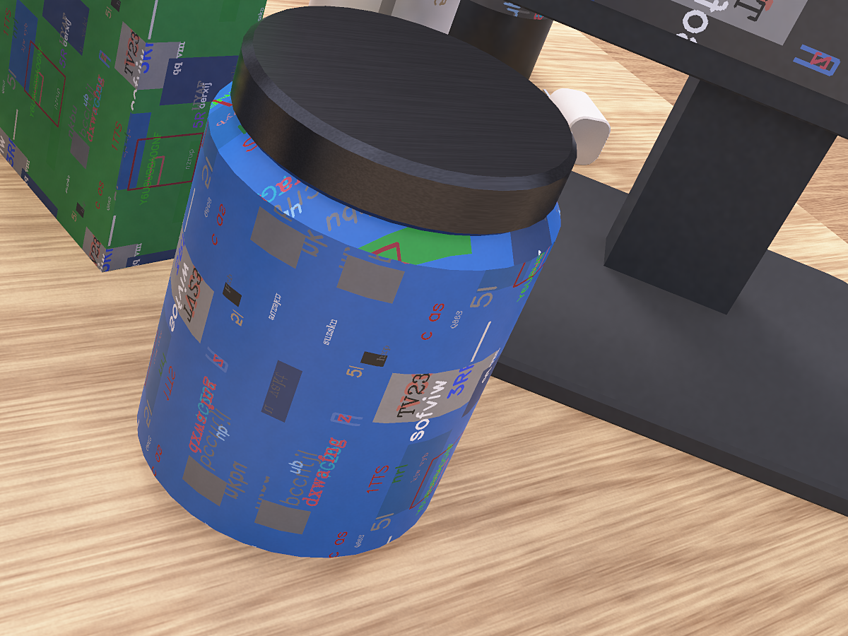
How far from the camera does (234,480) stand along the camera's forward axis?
0.855 feet

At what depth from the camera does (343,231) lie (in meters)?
0.219

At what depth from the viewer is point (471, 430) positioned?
34.6 centimetres

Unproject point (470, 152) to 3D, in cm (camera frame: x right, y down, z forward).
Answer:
(1.0, -3.5, 22.5)

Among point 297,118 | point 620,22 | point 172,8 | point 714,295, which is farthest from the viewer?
point 714,295

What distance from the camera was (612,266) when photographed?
44.1cm

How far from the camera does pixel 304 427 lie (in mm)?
248

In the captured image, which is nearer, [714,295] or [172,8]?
[172,8]

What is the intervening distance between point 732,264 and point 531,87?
0.195 m

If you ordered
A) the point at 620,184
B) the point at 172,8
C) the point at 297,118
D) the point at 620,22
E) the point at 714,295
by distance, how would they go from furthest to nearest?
the point at 620,184 > the point at 714,295 > the point at 620,22 > the point at 172,8 > the point at 297,118

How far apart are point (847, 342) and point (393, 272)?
0.994 ft

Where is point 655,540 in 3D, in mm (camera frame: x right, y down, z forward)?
(72, 69, 333)

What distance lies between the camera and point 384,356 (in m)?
0.236

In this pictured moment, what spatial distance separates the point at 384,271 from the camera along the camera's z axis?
0.728 ft

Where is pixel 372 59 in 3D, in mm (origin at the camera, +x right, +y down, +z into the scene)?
(-12, -60, 247)

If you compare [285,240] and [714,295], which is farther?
[714,295]

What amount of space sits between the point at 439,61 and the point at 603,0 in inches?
5.47

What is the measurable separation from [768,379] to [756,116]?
100 mm

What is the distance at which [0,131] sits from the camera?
37.6 cm

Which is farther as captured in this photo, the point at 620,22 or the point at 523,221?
the point at 620,22

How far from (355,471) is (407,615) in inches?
1.83

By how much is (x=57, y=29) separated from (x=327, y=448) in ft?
0.566

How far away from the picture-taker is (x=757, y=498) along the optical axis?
1.205 feet
